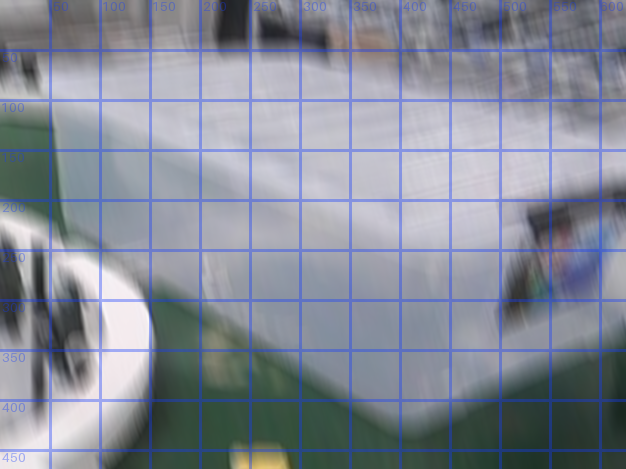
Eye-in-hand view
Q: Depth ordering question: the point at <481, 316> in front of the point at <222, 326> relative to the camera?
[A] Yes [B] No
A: [A] Yes
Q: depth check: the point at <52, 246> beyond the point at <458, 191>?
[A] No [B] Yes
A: [B] Yes
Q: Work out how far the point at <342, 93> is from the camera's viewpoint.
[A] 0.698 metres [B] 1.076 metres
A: [B] 1.076 metres
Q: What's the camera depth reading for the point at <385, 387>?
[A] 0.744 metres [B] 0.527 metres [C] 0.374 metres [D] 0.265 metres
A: [A] 0.744 metres
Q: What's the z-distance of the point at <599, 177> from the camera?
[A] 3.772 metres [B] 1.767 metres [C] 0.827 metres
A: [C] 0.827 metres
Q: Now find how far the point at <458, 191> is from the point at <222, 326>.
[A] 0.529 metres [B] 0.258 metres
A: [B] 0.258 metres
